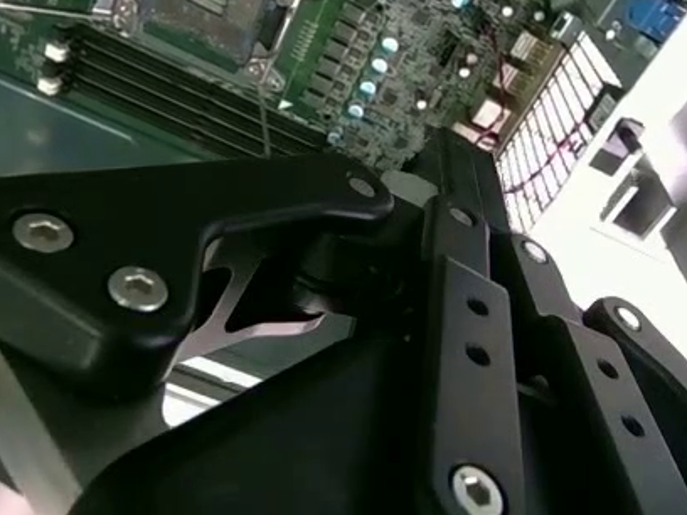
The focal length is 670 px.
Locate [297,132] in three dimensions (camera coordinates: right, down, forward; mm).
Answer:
(-25, -70, 370)

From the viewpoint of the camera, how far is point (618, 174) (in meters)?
0.202

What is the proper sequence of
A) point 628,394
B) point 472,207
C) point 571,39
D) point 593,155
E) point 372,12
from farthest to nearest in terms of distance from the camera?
point 372,12 → point 571,39 → point 593,155 → point 472,207 → point 628,394

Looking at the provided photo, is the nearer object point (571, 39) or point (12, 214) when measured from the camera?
point (12, 214)

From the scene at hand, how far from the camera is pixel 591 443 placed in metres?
0.081

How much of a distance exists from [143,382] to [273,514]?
2.3 centimetres

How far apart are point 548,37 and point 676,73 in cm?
14.2

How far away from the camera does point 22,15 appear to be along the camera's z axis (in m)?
0.350

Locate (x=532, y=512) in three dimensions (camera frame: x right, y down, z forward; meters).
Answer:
(0.022, 0.030, 0.077)

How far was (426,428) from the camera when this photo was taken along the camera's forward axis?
0.235 ft

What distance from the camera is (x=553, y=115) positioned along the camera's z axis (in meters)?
0.264

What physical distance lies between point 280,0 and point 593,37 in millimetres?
154

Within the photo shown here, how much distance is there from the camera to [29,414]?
0.075 m

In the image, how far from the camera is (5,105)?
1.174 ft

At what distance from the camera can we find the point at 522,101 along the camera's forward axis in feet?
1.042

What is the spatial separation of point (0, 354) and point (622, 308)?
0.323 feet

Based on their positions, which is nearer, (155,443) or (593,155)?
(155,443)

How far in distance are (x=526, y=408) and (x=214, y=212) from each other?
51mm

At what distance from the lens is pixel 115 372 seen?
75mm

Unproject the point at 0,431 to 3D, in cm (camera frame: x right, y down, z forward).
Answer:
(-3.9, 2.0, 8.1)

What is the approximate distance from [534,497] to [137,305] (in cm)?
5.1

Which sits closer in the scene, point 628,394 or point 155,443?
point 155,443

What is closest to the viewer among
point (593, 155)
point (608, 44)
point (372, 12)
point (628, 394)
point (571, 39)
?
point (628, 394)
